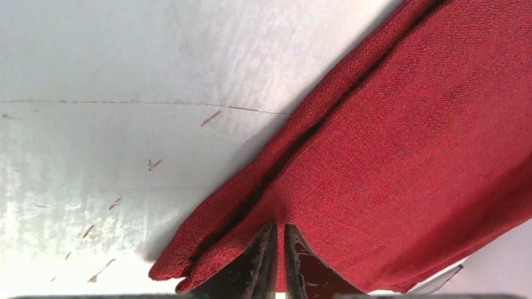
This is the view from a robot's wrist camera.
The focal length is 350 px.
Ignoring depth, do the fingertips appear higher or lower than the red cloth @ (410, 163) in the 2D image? lower
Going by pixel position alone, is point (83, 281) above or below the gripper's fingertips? below
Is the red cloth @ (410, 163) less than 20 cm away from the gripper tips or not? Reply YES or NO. YES
